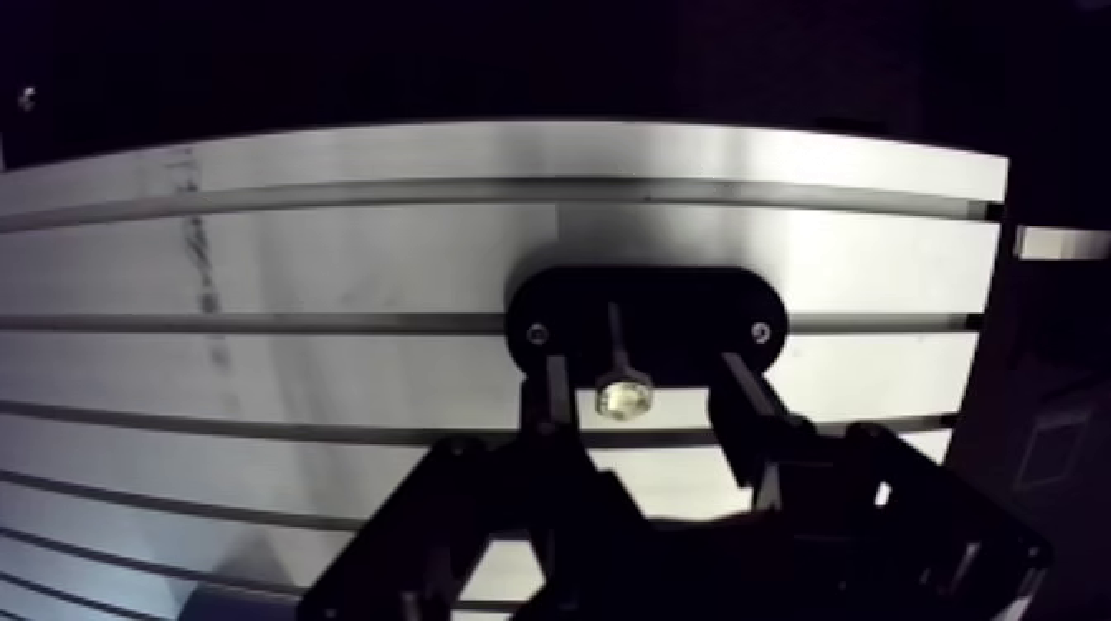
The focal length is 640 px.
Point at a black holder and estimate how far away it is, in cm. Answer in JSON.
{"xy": [703, 303], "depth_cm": 22.2}
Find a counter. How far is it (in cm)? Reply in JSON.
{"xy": [331, 248], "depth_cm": 22.6}
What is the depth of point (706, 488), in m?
0.260
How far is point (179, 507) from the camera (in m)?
0.278
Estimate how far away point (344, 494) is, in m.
0.266
